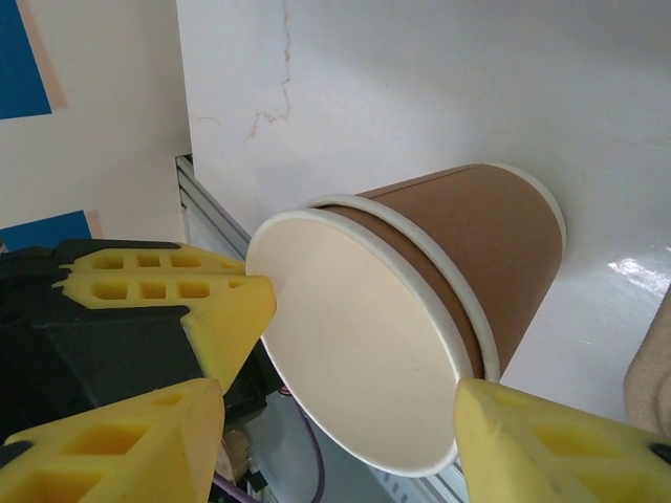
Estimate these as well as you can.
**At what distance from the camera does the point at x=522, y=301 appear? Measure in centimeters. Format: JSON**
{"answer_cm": 12.3}

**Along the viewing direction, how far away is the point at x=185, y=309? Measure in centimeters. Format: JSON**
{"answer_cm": 12.1}

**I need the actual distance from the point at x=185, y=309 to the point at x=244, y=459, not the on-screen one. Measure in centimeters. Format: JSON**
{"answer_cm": 71.0}

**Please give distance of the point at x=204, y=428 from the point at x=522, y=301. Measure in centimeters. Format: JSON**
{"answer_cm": 9.4}

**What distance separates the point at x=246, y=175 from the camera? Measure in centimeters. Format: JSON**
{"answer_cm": 39.4}

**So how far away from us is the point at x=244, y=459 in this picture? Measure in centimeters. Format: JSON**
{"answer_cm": 72.6}

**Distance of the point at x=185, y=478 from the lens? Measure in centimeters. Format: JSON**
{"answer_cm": 7.3}

